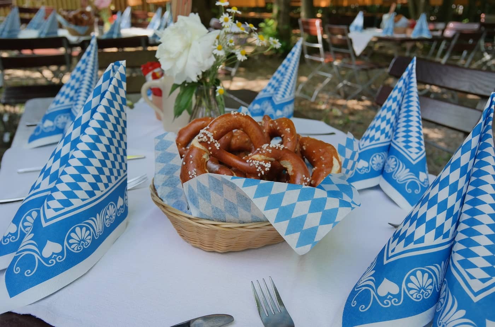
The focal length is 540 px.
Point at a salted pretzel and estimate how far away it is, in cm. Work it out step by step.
Pixel: (215, 149)
Opposite edges: (182, 165), (261, 129)
Size in the image = √((261 − 182)² + (165 − 129)²) = 87 px
Actual size ≈ 12.6 cm
Depth = focal length × actual size / size in the image = 540 × 12.6 / 87 = 78.2 cm
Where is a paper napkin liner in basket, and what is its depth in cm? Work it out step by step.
Pixel: (260, 196)
Opposite edges: (154, 182), (356, 207)
Size in the image = √((356 − 154)² + (207 − 182)²) = 204 px
Actual size ≈ 26.2 cm
Depth = focal length × actual size / size in the image = 540 × 26.2 / 204 = 69.4 cm
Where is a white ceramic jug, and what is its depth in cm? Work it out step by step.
Pixel: (165, 104)
Opposite edges: (152, 80), (178, 130)
Size in the image = √((178 − 152)² + (130 − 80)²) = 56 px
Actual size ≈ 12.4 cm
Depth = focal length × actual size / size in the image = 540 × 12.4 / 56 = 119.6 cm
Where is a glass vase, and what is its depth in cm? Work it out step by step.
Pixel: (205, 103)
Opposite edges: (201, 117), (210, 87)
Size in the image = √((210 − 201)² + (117 − 87)²) = 31 px
Actual size ≈ 6.3 cm
Depth = focal length × actual size / size in the image = 540 × 6.3 / 31 = 109.7 cm
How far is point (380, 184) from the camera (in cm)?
95.9
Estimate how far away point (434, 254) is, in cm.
62.3
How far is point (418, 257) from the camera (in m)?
0.62
